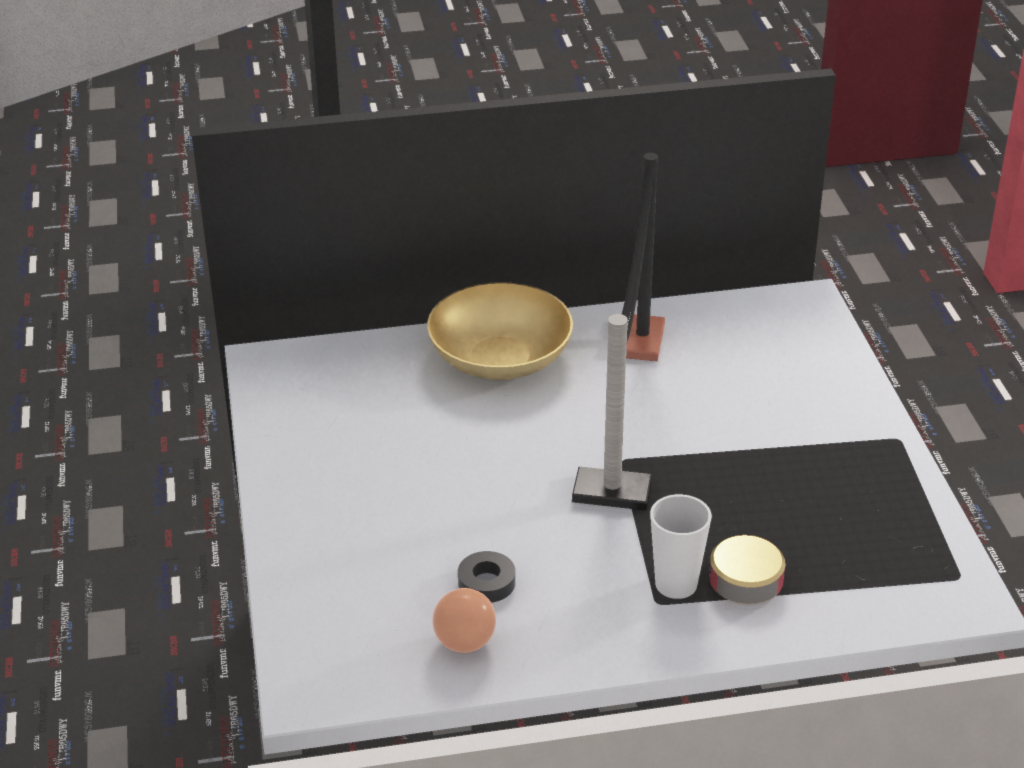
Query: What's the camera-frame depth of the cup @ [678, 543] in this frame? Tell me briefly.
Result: The cup @ [678, 543] appears at a camera distance of 2.03 m.
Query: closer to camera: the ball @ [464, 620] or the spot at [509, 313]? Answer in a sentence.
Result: Of the ball @ [464, 620] and the spot at [509, 313], the lower depth value goes to the ball @ [464, 620].
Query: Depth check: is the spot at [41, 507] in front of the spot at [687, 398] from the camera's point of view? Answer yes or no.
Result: No.
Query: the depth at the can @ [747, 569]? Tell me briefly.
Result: The camera depth at the can @ [747, 569] is 2.08 m.
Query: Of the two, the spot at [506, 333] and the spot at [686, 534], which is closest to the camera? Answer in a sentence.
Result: The spot at [506, 333] and the spot at [686, 534] differ in depth, and the closer of them is the spot at [686, 534].
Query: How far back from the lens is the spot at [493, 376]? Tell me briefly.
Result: The spot at [493, 376] sits 2.37 m from the camera.
